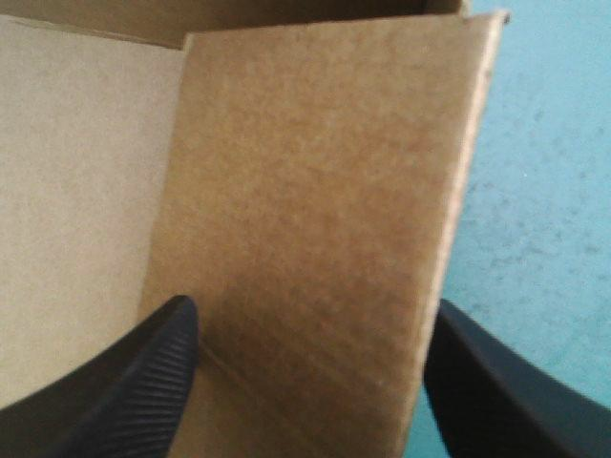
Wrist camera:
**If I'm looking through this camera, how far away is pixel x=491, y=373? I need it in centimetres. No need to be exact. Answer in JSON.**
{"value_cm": 8}

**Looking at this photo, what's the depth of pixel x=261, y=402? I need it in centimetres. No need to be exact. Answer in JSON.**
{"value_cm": 11}

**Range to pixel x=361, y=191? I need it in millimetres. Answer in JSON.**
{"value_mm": 89}

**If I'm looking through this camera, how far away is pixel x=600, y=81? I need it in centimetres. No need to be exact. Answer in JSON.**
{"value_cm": 18}

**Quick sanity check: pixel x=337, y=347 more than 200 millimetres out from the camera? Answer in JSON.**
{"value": false}

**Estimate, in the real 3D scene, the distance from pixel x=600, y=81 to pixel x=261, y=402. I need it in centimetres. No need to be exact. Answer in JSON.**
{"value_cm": 17}

